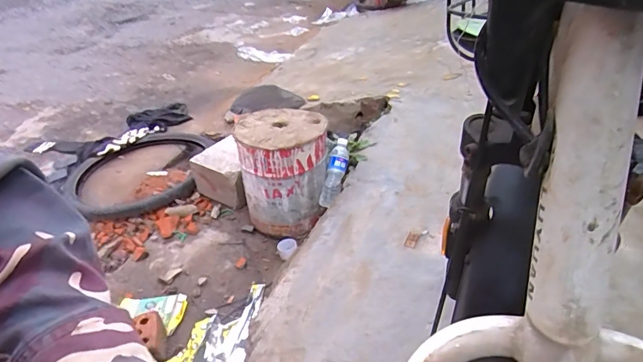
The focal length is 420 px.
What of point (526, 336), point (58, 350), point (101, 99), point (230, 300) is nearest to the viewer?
point (58, 350)

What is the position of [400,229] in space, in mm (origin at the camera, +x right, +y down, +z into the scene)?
(193, 118, 1036)

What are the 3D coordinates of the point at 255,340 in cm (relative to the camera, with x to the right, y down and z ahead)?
(-14.0, 33.9, 91.5)

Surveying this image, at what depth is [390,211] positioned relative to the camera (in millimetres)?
1090

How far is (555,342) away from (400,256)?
65.6cm

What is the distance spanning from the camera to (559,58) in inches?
10.78

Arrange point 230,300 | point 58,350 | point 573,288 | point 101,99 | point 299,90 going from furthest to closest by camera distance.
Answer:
point 101,99 > point 299,90 > point 230,300 > point 573,288 > point 58,350

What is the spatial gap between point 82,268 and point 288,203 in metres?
1.01

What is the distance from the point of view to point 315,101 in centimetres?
183.0

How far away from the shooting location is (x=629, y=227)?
911 mm

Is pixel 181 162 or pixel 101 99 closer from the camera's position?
pixel 181 162

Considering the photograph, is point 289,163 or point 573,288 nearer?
point 573,288

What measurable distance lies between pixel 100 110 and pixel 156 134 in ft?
1.83

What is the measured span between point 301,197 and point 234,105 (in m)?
0.99

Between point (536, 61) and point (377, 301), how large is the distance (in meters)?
0.65

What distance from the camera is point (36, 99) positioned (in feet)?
7.91

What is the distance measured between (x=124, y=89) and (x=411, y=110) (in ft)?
5.82

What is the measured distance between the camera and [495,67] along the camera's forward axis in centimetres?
30.5

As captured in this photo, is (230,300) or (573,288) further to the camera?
(230,300)

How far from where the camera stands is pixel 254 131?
127.6 centimetres

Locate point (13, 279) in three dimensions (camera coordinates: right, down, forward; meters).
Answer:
(-0.183, 0.059, 0.259)

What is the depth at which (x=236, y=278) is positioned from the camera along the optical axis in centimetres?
126.8

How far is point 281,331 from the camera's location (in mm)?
875
